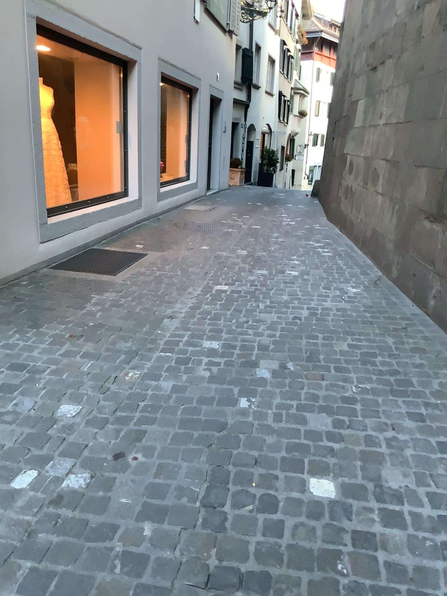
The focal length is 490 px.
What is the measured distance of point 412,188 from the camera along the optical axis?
4160 millimetres

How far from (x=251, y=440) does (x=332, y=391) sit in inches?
23.6

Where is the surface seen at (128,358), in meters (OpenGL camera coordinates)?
(-0.54, -0.38, -2.83)

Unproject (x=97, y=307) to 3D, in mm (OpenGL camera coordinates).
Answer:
(-901, -115, -3574)

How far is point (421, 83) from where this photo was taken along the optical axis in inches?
163

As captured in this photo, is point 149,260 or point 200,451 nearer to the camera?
point 200,451

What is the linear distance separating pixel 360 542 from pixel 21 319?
8.31 ft

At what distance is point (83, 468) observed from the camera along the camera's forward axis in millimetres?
1903

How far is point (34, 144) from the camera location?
3992mm

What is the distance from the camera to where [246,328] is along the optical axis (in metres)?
3.29

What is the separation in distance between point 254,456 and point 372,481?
0.46 metres

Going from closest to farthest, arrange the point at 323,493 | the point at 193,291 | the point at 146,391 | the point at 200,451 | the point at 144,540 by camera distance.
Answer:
1. the point at 144,540
2. the point at 323,493
3. the point at 200,451
4. the point at 146,391
5. the point at 193,291

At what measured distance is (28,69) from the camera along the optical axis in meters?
3.83

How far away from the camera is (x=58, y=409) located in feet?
7.47

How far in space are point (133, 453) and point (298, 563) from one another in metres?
0.79

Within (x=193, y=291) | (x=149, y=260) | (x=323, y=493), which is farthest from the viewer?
(x=149, y=260)

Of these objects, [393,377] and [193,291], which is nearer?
[393,377]

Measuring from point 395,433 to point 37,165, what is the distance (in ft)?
11.3

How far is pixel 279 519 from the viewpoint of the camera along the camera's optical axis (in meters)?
1.66

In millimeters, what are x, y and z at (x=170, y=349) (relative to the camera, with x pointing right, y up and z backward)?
(-316, -347, -2973)

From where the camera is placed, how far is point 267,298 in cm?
390

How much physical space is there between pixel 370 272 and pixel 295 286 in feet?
3.16

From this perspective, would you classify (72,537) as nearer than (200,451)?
Yes
